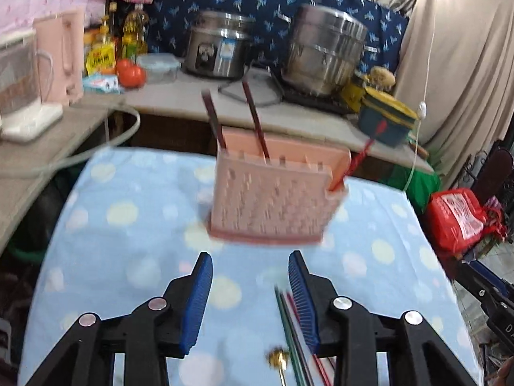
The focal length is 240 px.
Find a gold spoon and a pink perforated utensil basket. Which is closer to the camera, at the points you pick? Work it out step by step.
Gold spoon: pixel (279, 358), depth ≈ 22.9 cm
Pink perforated utensil basket: pixel (279, 199), depth ≈ 30.6 cm
Comparison: 22.9 < 30.6
Closer: gold spoon
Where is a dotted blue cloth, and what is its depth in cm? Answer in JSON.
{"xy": [131, 232], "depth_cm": 32.4}
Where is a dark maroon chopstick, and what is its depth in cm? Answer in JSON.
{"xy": [252, 105], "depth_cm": 28.7}
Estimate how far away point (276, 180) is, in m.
0.285
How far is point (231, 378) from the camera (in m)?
0.207
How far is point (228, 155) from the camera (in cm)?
26.4
